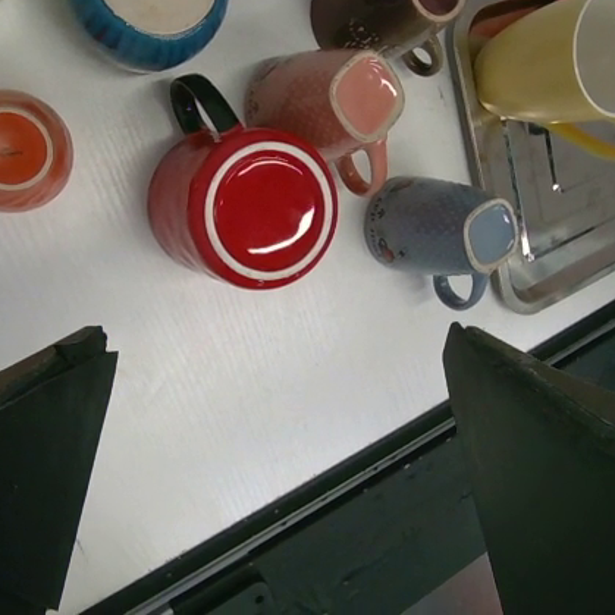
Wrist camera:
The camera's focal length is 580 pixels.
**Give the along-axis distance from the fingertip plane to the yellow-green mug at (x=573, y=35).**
Roughly 23.9 cm

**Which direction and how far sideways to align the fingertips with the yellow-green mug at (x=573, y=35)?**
Right: 17.1 cm

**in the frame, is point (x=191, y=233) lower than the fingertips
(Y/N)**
N

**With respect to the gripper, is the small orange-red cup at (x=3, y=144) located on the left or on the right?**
Left

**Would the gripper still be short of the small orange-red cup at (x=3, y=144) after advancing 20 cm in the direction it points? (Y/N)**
N

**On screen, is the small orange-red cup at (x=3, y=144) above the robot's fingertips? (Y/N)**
Y

